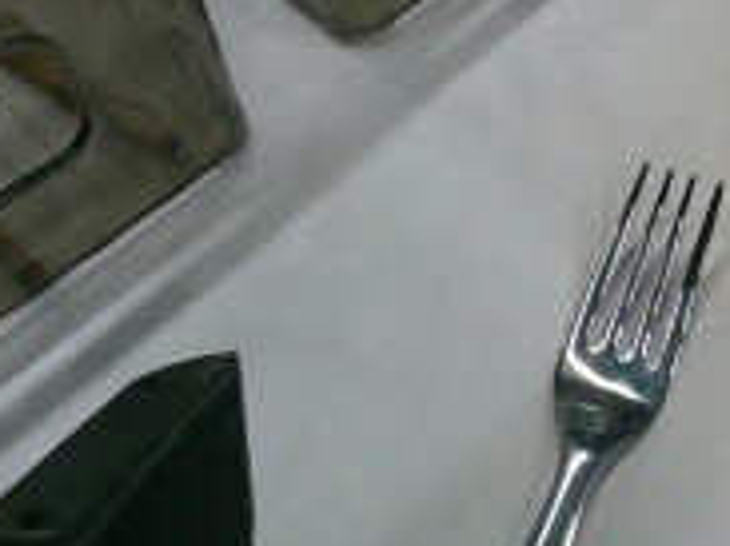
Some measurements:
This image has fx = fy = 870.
Question: distance from camera to the fork @ <600, 400>? (Unit: centimeters)
Answer: 17.5

Question: Check whether the distance from the camera to the surface at <33, 448> exceeds 8.3 centimetres.
Answer: yes

Question: Estimate, in the real 3D scene, the distance from the fork @ <600, 400> to the surface at <33, 448>. (Unit: centimeters)
Answer: 11.9

Question: How far do you reckon the surface at <245, 237> is from the surface at <5, 269>? (Unit: centimeters)
Answer: 5.0

Question: Depth of the surface at <5, 269> from the viewer? (Unit: centimeters)
Answer: 19.6

Question: Depth of the surface at <560, 245> from the viewer? (Unit: centimeters)
Answer: 19.8

